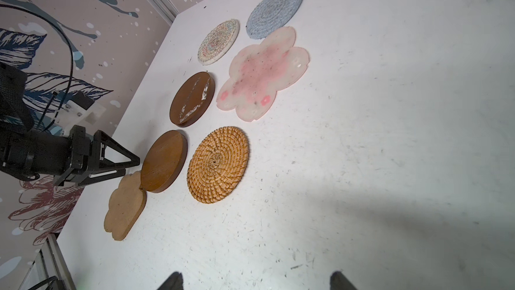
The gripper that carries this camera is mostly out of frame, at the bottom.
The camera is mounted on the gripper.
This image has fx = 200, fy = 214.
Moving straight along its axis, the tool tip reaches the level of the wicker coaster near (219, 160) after 7.3 in.
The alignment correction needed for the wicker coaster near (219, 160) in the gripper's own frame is 1.9 in to the left and 1.0 in down.
